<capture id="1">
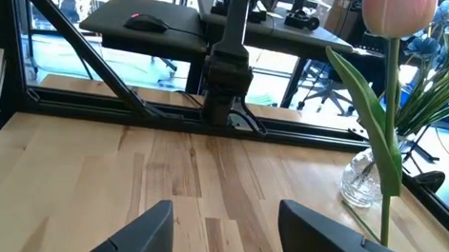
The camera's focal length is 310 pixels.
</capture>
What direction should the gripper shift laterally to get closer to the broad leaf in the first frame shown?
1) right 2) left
1)
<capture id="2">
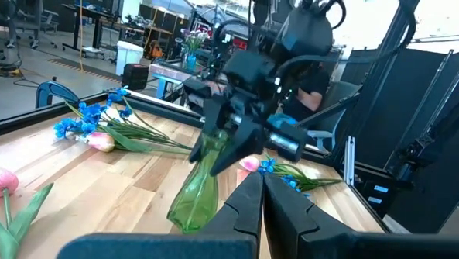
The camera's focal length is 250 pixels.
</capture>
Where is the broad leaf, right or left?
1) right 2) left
2)
